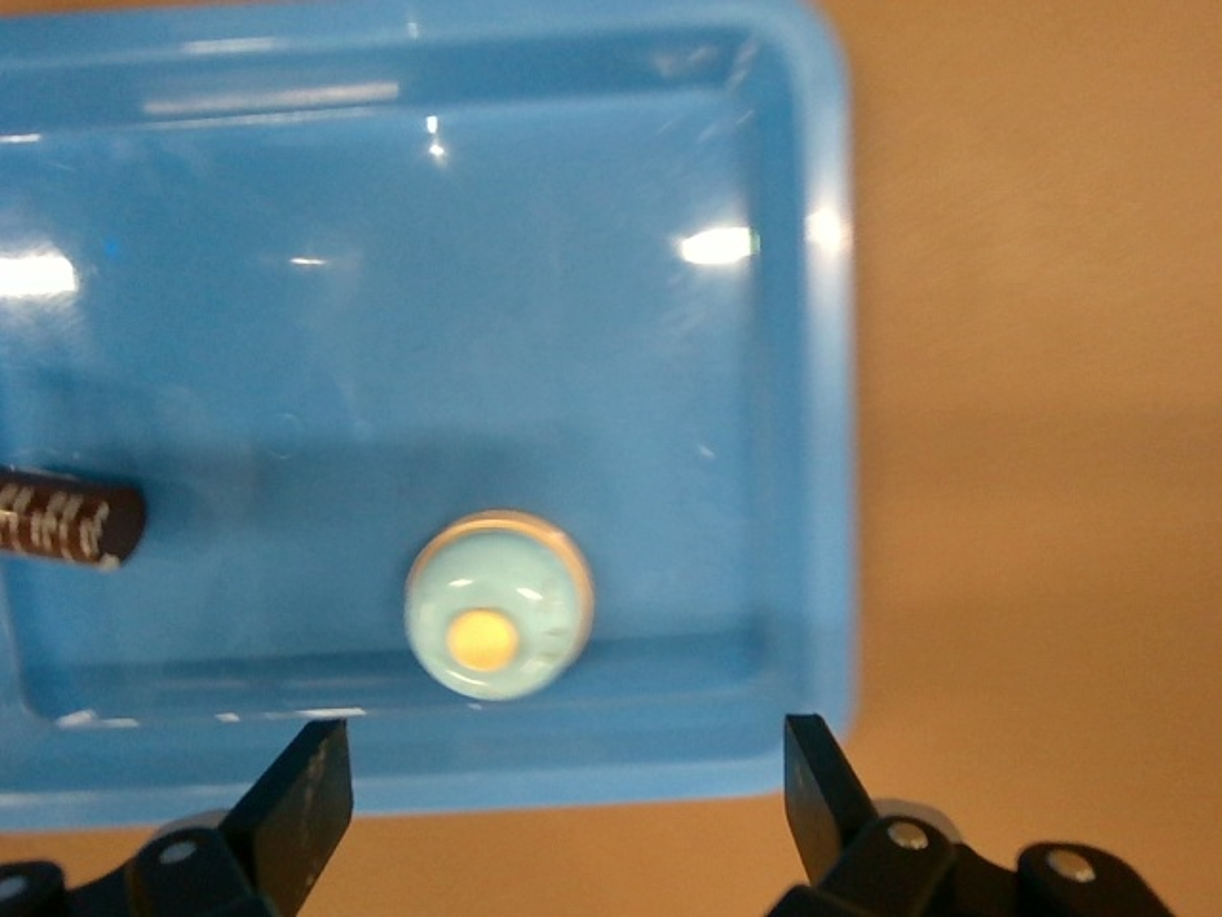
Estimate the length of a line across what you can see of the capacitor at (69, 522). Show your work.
Actual span: about 2.9 cm
Endpoints: (65, 561), (75, 478)
Span in the image = sqrt((75 - 65)^2 + (561 - 478)^2) = 84 px
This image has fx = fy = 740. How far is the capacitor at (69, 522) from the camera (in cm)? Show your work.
Depth = focal length * actual span / span in the image = 740 * 2.9 / 84 = 25.5 cm
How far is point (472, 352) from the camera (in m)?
0.260
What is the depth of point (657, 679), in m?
0.277
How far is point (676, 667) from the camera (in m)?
0.277
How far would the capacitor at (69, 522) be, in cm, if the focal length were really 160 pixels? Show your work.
Depth = focal length * actual span / span in the image = 160 * 2.9 / 84 = 5.5 cm
